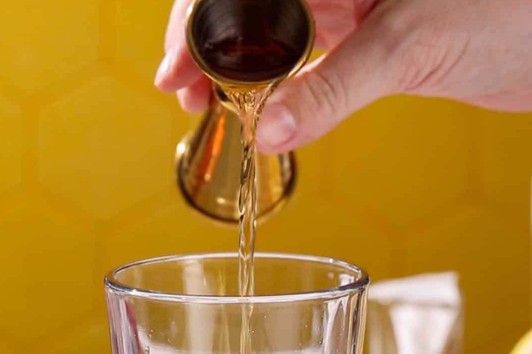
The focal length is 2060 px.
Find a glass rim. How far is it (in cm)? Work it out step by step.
Pixel: (238, 300)
Opposite edges: (104, 281), (368, 281)
Size in pixels = 368 - 104 = 264 px
Real size ≈ 8.2 cm
Depth = focal length × real size / size in pixels = 2060 × 8.2 / 264 = 64.0 cm
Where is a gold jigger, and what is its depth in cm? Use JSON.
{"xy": [241, 60], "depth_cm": 71.0}
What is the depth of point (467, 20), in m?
0.790
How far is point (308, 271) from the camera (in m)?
0.692
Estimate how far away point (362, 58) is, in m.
0.769
